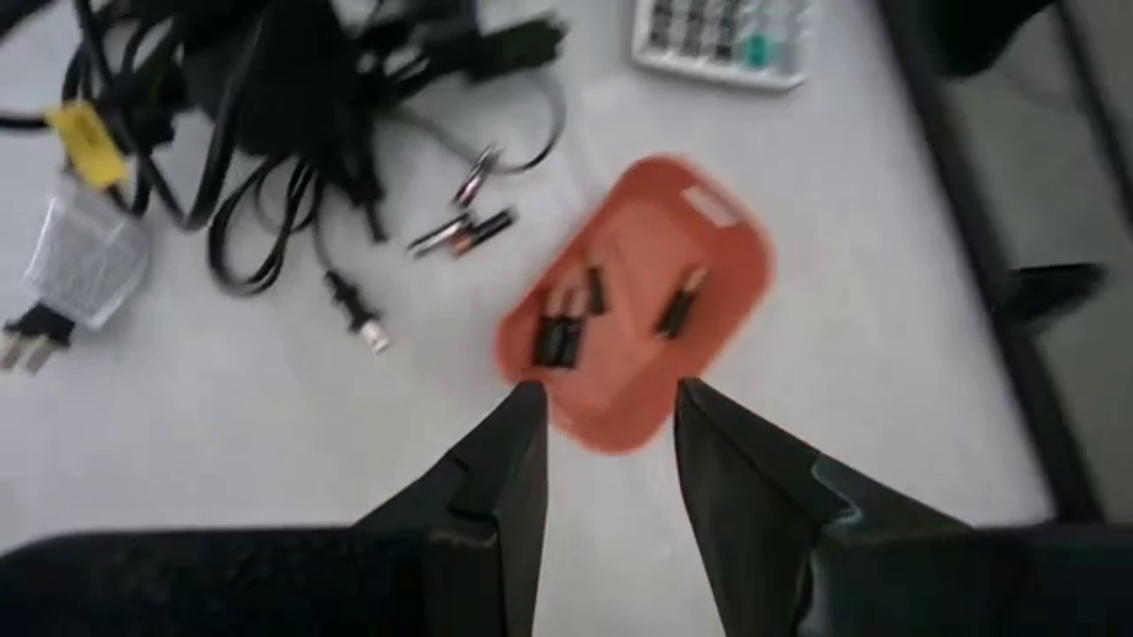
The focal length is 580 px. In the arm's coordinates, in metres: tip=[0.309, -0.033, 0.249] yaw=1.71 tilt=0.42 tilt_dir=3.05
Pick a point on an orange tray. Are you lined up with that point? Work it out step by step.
Orange tray: at (639, 322)
Going straight down, the gripper lands at: (543, 366)
Offset right in the image ≈ 0.061 m
Offset up in the image ≈ 0.028 m
Image right, in the arm's axes = (cos(yaw), sin(yaw)) = (cos(1.71), sin(1.71)) = (-0.139, 0.990)
Image up, in the arm's axes = (-sin(yaw), cos(yaw)) = (-0.990, -0.139)
Move = offset right · image right + offset up · image up = 0.061 · (-0.139, 0.990) + 0.028 · (-0.990, -0.139) = (-0.036, 0.056) m
Goal = tip + move = (0.309, -0.033) + (-0.036, 0.056) = (0.273, 0.023) m
Distance to move = √((-0.036)² + 0.056²) = 0.067 m
Lined up (within 0.02 m)? 0.067 ≥ 0.02, so no
